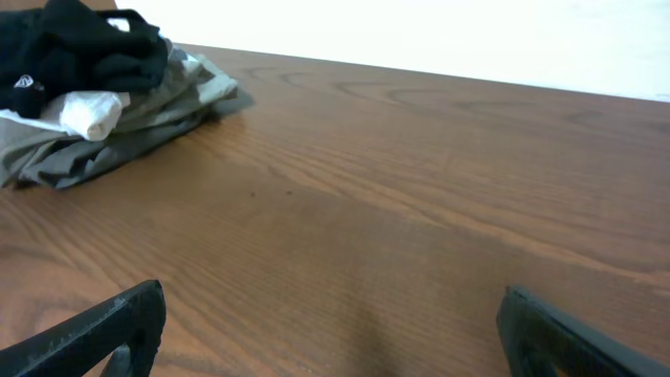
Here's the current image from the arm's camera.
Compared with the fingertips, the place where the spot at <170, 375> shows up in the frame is lower.
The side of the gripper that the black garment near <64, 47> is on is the left.
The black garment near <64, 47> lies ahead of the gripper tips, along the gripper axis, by 0.310 meters.
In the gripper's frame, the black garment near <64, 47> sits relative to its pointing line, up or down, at 0.058 meters up.
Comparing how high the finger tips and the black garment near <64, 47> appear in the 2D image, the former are lower.
